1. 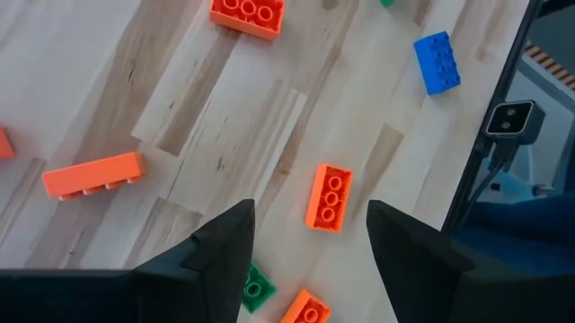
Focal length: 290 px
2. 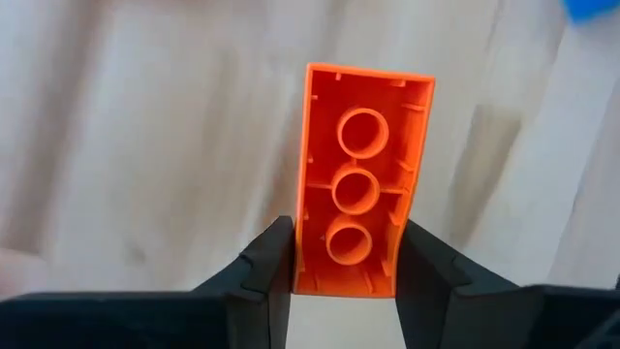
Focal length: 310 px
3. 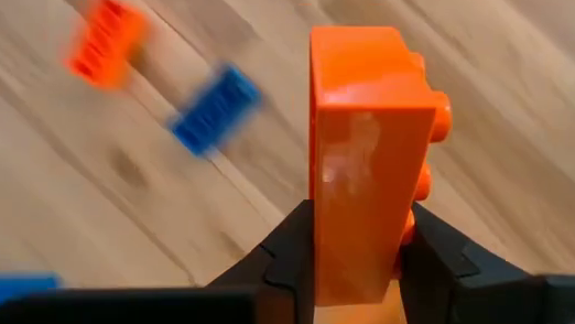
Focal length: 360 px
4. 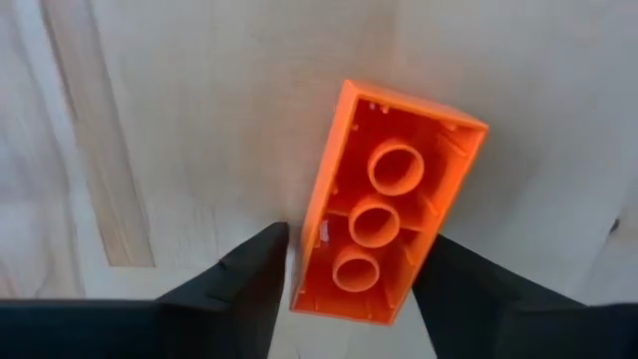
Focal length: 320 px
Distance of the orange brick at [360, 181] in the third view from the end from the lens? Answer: 9.0 centimeters
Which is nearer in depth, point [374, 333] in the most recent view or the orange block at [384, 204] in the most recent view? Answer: the orange block at [384, 204] in the most recent view
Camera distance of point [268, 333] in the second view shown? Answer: 6.5 centimeters
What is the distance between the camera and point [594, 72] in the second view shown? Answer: 17.7 centimeters
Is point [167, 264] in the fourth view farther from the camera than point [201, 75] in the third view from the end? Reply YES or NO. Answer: NO
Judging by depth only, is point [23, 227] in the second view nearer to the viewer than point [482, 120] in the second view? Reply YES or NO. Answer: YES
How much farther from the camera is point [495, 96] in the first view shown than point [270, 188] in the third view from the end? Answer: 22.8 centimeters
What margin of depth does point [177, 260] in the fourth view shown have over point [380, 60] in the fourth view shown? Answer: 2.3 centimeters
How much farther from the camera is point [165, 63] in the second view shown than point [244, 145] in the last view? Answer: 4.6 centimeters
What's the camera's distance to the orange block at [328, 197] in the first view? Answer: 30.1 centimeters
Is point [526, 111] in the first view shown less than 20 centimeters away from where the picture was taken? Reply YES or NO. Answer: NO
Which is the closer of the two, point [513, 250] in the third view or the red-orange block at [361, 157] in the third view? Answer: the red-orange block at [361, 157] in the third view
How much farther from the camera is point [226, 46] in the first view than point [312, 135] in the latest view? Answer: 18.4 centimeters
